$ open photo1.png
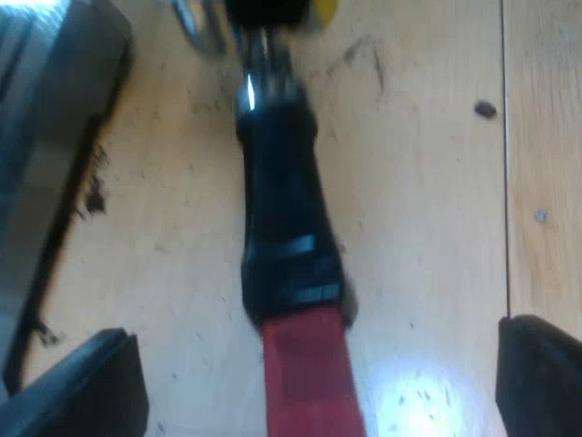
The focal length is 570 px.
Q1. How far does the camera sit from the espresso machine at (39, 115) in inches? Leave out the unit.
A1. 11.8

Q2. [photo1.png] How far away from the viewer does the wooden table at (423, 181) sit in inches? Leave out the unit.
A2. 12.0

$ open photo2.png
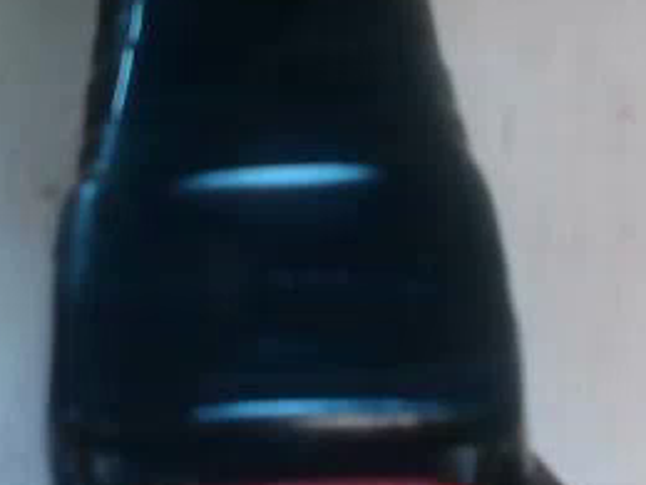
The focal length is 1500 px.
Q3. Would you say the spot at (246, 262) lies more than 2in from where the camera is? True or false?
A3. true

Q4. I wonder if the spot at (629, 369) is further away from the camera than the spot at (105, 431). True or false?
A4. true

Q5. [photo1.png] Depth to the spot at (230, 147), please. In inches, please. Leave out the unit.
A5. 13.2

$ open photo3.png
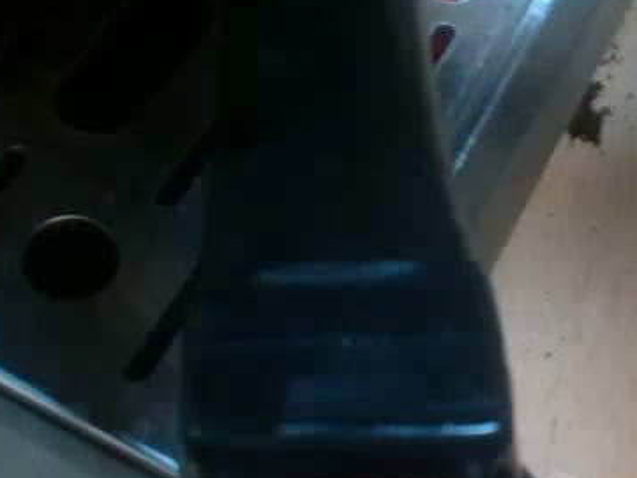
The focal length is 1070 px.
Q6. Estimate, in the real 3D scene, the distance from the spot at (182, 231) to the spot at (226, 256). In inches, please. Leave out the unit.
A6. 5.0

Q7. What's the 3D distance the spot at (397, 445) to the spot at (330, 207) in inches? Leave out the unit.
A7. 0.9

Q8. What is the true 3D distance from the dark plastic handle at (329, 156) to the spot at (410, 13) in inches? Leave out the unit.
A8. 0.9

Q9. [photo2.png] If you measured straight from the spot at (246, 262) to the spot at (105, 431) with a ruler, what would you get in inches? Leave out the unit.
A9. 0.5

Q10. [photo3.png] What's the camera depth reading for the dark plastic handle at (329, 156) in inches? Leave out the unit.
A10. 3.8

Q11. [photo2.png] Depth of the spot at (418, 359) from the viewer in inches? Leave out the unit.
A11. 3.4

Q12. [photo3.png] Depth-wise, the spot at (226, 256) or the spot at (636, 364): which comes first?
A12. spot at (226, 256)

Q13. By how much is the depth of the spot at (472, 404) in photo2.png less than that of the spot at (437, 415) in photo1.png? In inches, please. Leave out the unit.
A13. 6.5

